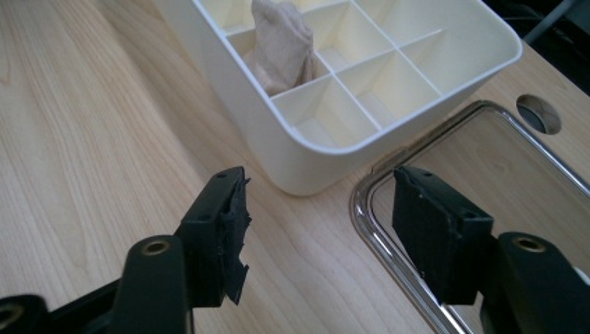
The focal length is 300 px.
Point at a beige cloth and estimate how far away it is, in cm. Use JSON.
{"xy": [278, 60], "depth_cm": 18.9}
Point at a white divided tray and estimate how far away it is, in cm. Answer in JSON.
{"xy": [411, 52], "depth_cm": 24.4}
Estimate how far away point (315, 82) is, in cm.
19.5
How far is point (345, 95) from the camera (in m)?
0.198
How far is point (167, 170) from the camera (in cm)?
20.1
